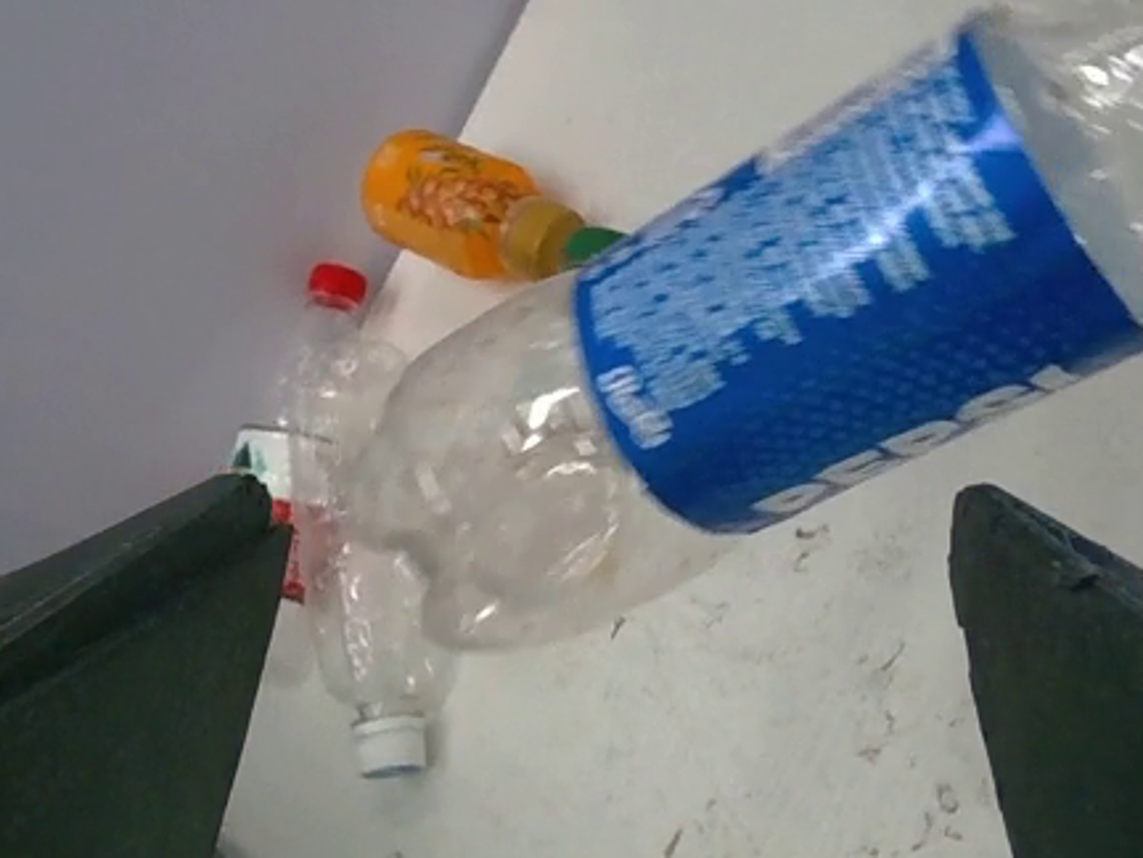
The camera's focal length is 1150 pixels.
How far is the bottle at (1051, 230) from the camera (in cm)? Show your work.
Physical size ≈ 5.0 cm
Opposite edges: (958, 31), (1114, 362)
Size in pixels = sqrt((1114 - 958)^2 + (362 - 31)^2) = 366 px
Distance from the camera = focal length * physical size / size in pixels = 1150 * 5.0 / 366 = 15.7 cm
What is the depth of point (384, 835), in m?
0.524
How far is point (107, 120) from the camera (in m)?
0.557
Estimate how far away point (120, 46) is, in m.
0.551
